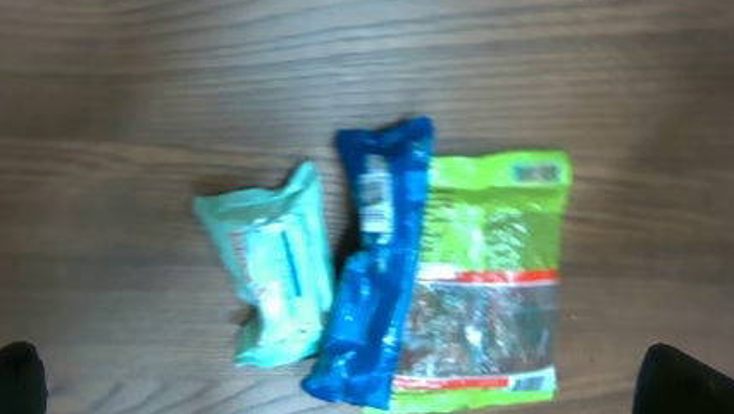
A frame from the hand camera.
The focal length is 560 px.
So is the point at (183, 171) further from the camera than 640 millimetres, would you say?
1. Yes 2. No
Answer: 2
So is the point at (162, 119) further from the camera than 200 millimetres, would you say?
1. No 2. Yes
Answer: 2
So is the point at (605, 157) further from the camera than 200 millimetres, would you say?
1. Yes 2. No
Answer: 1
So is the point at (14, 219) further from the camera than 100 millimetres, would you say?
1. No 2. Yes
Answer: 2
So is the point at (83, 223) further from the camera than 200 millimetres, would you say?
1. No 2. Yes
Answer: 2
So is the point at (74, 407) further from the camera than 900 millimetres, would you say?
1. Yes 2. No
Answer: 2
